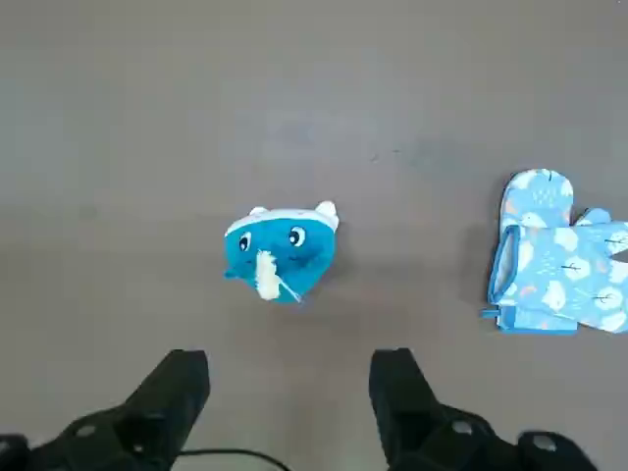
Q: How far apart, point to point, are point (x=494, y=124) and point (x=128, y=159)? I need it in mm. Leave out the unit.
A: 574
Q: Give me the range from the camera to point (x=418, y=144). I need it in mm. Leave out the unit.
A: 588
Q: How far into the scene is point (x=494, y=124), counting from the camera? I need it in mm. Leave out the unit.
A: 582
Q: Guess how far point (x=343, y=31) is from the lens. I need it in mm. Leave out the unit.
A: 565
